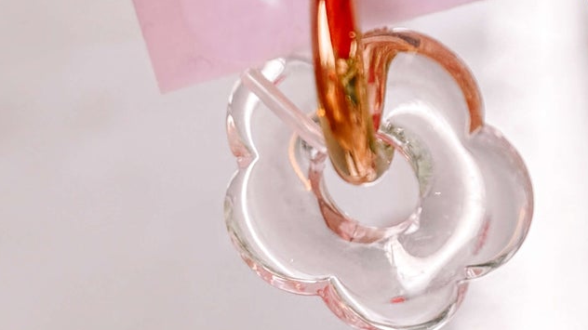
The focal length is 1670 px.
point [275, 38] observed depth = 5.3 inches
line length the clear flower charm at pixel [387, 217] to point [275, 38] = 0.8 inches
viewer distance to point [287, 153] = 5.5 inches
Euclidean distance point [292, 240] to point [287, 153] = 0.3 inches
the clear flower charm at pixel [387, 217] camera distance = 5.6 inches
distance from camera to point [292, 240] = 5.4 inches
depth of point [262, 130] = 5.5 inches
